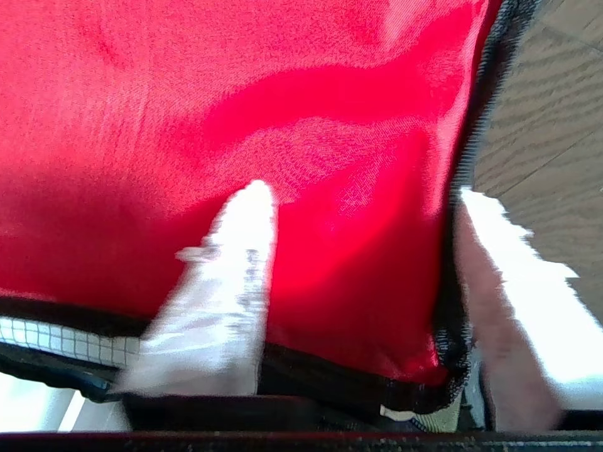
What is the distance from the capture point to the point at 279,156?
0.138 m

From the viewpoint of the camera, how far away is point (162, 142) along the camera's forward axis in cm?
14.0

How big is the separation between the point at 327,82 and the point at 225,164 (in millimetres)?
44

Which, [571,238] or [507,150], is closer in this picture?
[507,150]

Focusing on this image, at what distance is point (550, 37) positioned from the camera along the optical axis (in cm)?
16.7

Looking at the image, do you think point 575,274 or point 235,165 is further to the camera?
point 575,274

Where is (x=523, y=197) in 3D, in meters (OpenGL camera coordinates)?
(0.149, 0.019, -0.261)

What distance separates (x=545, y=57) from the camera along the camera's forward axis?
175mm

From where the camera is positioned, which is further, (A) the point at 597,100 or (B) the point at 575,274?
(B) the point at 575,274

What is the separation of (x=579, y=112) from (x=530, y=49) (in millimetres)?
48

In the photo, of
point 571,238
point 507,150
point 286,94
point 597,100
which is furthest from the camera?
point 571,238

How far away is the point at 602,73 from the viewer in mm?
174

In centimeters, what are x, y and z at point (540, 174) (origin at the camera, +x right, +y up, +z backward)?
(14.8, 3.2, -23.9)

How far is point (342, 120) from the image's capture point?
0.434ft

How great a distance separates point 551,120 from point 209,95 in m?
0.176

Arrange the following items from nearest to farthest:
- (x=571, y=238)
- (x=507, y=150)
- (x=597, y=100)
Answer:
(x=597, y=100) → (x=507, y=150) → (x=571, y=238)

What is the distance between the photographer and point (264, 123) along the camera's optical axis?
0.447 feet

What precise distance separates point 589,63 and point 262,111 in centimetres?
15.1

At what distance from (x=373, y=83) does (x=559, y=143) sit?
149 mm

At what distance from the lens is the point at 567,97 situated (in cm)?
18.9

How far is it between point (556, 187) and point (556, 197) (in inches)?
0.44

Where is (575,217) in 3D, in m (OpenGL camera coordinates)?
(0.190, 0.006, -0.265)

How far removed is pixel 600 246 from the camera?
0.287m
